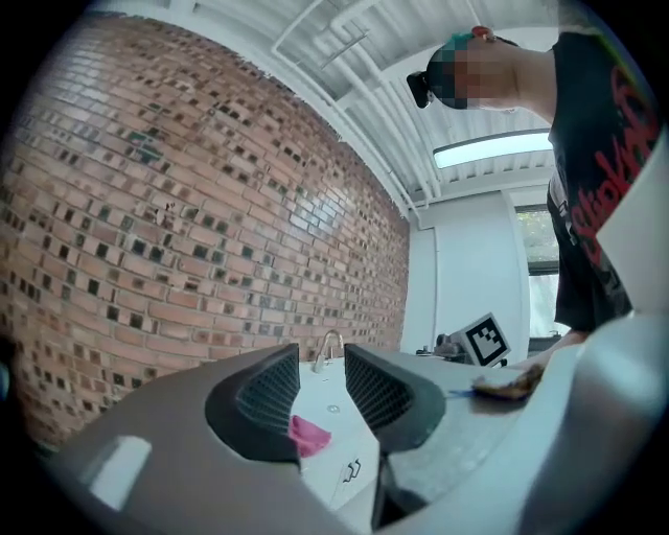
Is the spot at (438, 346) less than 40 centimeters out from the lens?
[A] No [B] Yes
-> B
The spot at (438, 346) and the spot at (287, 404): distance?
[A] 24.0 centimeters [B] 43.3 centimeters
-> A
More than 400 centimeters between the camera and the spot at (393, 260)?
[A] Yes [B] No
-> B
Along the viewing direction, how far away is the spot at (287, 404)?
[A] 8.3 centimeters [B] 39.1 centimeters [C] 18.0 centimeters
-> A
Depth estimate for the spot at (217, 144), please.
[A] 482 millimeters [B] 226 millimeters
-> A
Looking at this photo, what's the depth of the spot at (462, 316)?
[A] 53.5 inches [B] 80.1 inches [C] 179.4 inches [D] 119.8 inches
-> A
